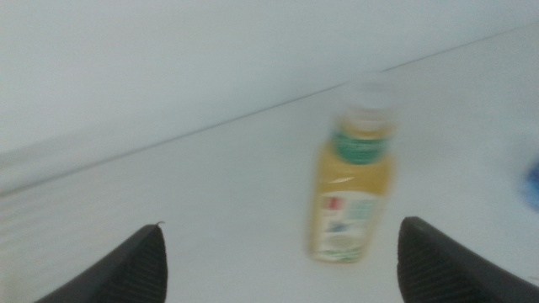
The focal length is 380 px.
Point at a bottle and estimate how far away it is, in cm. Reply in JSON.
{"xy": [356, 164], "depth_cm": 27.6}
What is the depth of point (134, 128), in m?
0.481
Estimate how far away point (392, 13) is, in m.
0.510
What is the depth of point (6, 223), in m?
0.437
